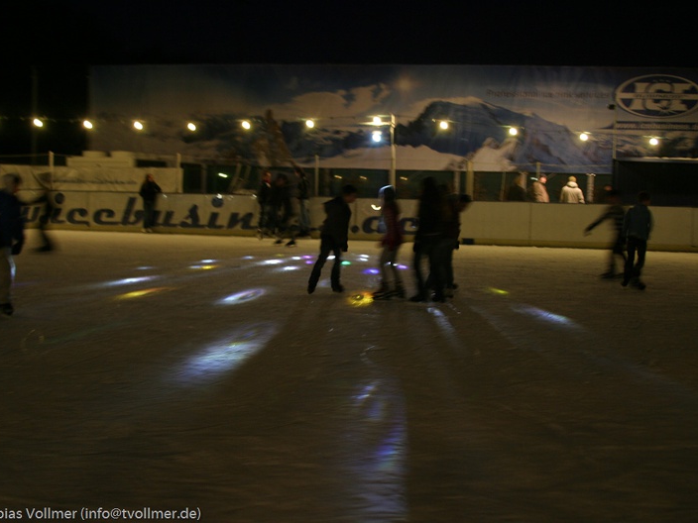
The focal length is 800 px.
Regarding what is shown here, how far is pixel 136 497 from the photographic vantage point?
3592mm

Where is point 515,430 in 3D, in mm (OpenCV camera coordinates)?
(977, 994, 4694)

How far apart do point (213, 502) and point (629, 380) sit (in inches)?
143

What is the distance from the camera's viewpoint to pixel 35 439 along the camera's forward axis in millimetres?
4412

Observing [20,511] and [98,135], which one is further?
[98,135]

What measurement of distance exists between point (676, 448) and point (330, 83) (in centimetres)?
2750

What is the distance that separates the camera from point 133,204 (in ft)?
81.3

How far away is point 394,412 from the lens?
5.05 m

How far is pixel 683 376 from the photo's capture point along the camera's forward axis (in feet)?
20.2

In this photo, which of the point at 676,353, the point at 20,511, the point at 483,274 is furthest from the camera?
the point at 483,274

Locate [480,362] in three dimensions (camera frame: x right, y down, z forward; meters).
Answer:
(1.09, 0.84, 6.64)

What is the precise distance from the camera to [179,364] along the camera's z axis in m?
6.41

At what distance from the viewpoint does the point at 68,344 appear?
720 cm

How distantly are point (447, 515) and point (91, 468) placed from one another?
178 cm

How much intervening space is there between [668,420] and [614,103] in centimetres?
2587

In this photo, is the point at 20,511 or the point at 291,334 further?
the point at 291,334

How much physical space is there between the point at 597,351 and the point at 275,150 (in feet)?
77.5

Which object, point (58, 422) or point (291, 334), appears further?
point (291, 334)

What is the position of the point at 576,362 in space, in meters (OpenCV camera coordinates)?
(1.90, 0.84, 6.66)

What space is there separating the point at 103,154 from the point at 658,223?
18.1 m

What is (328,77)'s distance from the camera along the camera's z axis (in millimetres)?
30613

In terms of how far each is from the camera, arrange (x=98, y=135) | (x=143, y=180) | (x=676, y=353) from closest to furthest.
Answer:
(x=676, y=353)
(x=143, y=180)
(x=98, y=135)

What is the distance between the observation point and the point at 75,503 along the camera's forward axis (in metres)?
3.52
